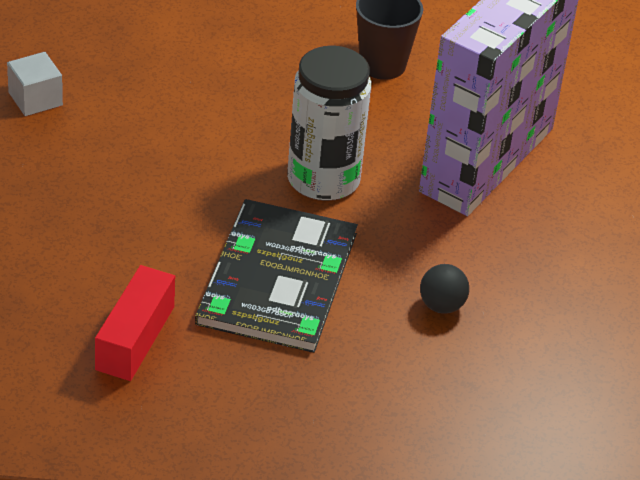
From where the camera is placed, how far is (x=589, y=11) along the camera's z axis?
2.32m

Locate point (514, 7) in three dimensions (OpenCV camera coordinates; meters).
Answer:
(0.192, -0.230, 1.969)

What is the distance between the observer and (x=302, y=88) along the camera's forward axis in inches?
77.43

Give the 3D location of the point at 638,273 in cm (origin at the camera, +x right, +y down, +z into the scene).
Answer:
(32.1, 3.4, 200.4)

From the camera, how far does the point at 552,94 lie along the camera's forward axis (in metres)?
2.10

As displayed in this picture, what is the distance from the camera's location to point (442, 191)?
6.717 ft

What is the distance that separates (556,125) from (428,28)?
20.8 centimetres

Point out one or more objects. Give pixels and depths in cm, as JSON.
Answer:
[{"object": "jar", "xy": [329, 122], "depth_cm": 196.9}, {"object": "ball", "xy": [444, 288], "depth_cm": 191.0}]

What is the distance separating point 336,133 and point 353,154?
0.04m

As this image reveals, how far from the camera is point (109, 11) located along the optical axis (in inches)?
88.72

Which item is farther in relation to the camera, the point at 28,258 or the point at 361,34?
the point at 361,34

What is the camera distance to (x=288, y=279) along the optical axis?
194.3cm

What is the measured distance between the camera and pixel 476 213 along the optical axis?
2051mm

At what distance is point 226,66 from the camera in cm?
219.7

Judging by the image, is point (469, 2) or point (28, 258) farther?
point (469, 2)

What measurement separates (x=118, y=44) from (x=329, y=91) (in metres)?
0.36

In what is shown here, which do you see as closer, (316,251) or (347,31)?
(316,251)

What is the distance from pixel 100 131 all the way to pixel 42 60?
0.324 feet
